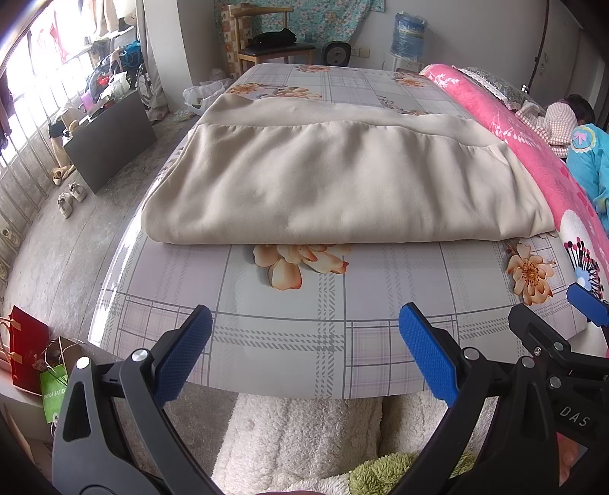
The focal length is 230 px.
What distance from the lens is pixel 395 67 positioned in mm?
1337

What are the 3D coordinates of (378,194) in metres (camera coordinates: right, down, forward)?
(0.063, -0.042, 0.195)

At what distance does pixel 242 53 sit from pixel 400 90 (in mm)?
1184

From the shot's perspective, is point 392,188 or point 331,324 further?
point 392,188

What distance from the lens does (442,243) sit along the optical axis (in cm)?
20.5

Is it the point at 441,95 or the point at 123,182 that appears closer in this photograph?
the point at 441,95

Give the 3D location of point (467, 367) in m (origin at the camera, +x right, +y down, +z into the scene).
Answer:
(0.053, 0.041, 0.055)

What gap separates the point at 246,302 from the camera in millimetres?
174

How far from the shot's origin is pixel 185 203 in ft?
0.669

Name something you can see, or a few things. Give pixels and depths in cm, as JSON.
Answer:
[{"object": "folded beige garment", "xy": [342, 182], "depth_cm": 20.8}]

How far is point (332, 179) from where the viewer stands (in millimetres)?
210

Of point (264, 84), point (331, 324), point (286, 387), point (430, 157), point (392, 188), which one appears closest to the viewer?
point (286, 387)

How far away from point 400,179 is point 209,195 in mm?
181

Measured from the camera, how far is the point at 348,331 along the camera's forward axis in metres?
0.162

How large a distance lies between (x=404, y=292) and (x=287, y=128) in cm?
21.1

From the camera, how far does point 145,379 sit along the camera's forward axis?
5.2cm

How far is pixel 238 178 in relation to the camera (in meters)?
0.218

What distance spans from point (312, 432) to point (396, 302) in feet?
0.417
